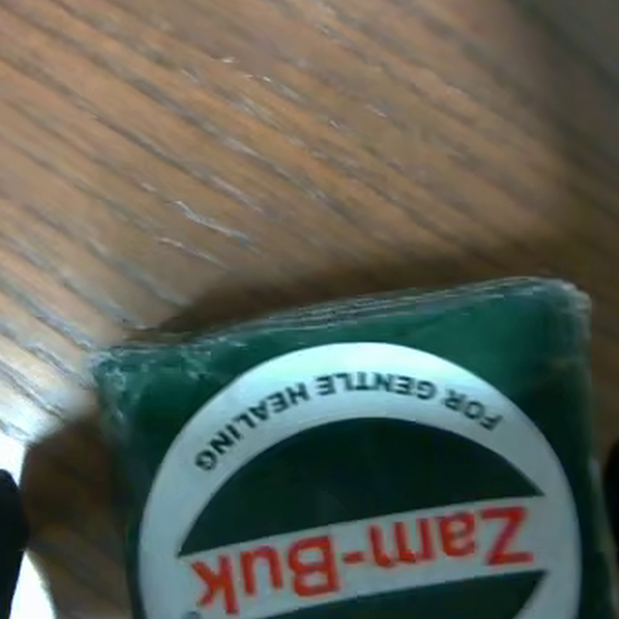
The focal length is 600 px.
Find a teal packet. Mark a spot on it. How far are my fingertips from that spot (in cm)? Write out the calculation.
Where the fingertips would meet: at (291, 510), depth ≈ 9.5 cm
Teal packet: at (354, 433), depth ≈ 7.7 cm
Forward = object depth - fingertip depth = 7.7 - 9.5 = -1.8 cm
Right of the fingertips ≈ 0.8 cm
Down from the fingertips ≈ -1.7 cm
Straight-line distance = sqrt(forward^2 + right^2 + down^2) = sqrt((-1.8)^2 + 0.8^2 + (-1.7)^2) = 2.6 cm
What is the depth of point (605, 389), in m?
0.101
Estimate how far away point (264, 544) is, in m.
0.077
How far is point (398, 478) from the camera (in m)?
0.077
